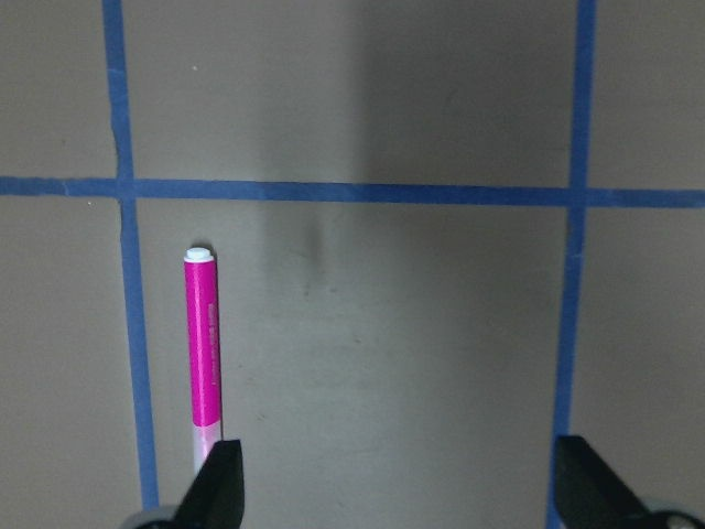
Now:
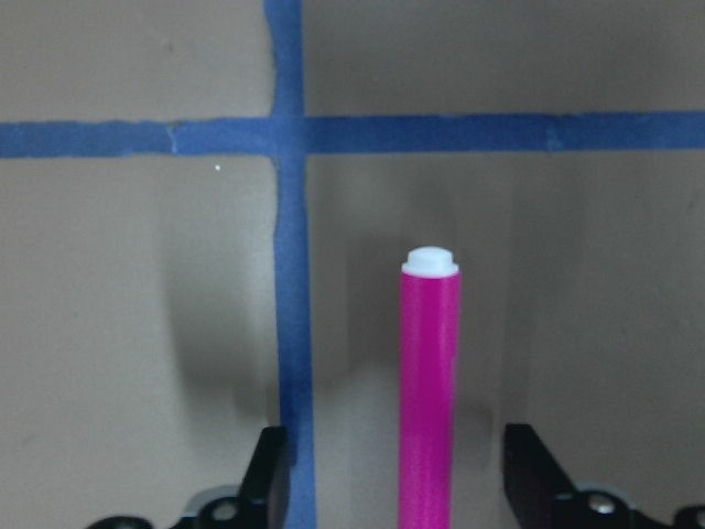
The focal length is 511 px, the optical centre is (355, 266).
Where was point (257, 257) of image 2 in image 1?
[111, 250]
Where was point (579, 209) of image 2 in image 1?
[279, 230]
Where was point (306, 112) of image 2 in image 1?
[135, 176]
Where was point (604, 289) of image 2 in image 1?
[295, 271]
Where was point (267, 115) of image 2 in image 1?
[114, 177]
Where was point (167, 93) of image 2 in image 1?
[62, 164]
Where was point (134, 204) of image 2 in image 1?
[46, 220]
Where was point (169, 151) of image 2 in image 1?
[64, 194]
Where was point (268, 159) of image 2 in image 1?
[115, 199]
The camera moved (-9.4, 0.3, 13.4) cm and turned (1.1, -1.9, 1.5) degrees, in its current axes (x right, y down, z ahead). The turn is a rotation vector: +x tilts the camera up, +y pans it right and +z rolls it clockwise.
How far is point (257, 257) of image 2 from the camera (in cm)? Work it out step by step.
In image 1: (111, 250)
Lens distortion: small
Corrected for the turn = (111, 250) rotated by (-1.1, 1.9, -1.5) degrees = (131, 266)
Disparity in x = 131 − 257 = -126 px
Pixels from centre = 131 − 355 = -224 px
Depth = (focal length × move right − pixels from centre × move ahead) / disparity = (511 × (-9.4) − (-224) × 13.4) / (-126) = (-4803.4 − (-3001.6)) / (-126) = -1801.8 / (-126) = 14.3 cm
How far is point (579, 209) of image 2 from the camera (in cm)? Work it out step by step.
In image 1: (279, 230)
Lens distortion: small
Corrected for the turn = (279, 230) rotated by (-1.1, 1.9, -1.5) degrees = (296, 242)
Disparity in x = 296 − 579 = -283 px
Pixels from centre = 296 − 355 = -59 px
Depth = (focal length × move right − pixels from centre × move ahead) / disparity = (511 × (-9.4) − (-59) × 13.4) / (-283) = (-4803.4 − (-790.6)) / (-283) = -4012.8 / (-283) = 14.2 cm
